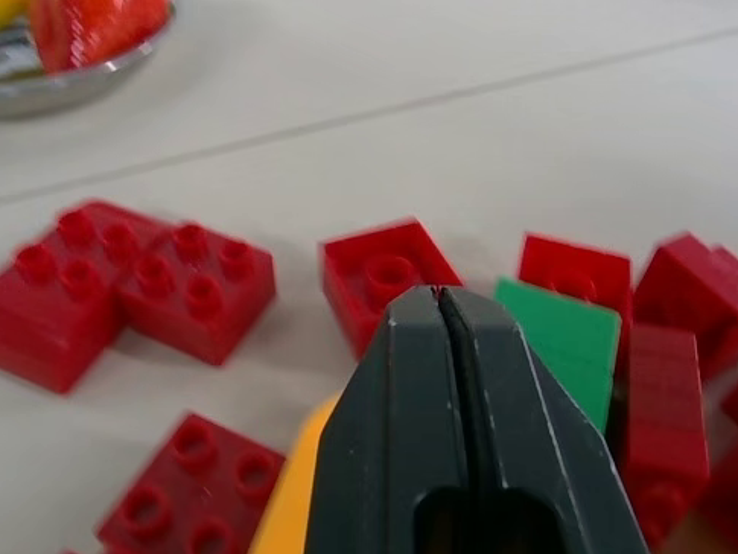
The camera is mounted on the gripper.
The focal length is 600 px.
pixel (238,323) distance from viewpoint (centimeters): 17.9
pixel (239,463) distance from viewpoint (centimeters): 13.5
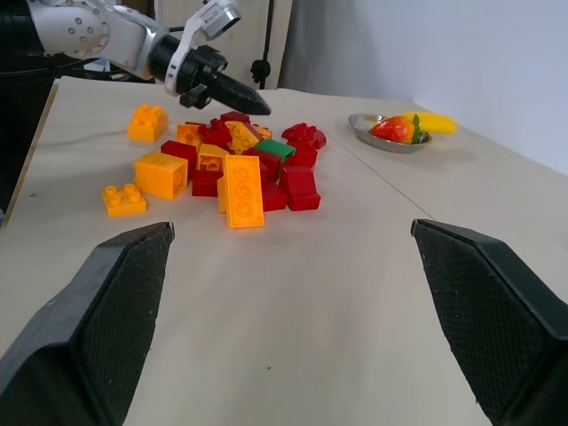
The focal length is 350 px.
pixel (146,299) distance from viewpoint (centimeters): 8.2
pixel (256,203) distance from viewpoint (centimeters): 32.2
